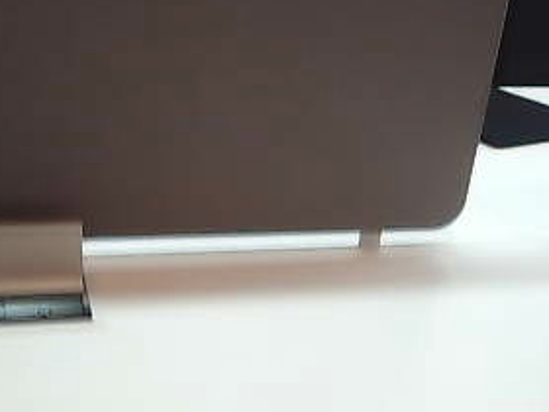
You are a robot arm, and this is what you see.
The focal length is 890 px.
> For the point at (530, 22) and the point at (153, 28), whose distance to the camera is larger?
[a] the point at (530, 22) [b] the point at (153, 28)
a
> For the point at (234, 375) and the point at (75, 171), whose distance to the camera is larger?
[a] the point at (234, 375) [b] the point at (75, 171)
b
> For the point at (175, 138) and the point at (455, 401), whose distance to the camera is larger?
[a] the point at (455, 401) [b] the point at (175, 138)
b
